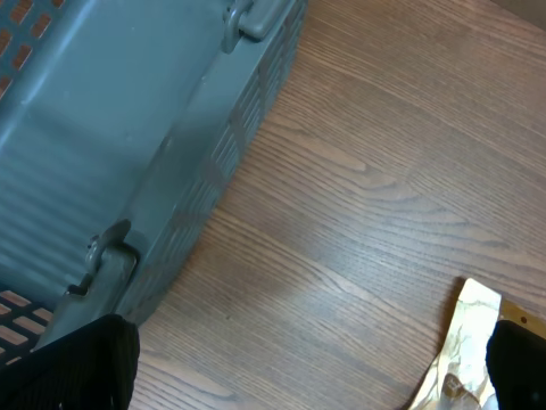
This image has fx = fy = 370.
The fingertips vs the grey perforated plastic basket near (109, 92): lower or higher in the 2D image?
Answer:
Lower.
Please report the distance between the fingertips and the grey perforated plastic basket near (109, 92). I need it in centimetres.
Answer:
40.7 cm.
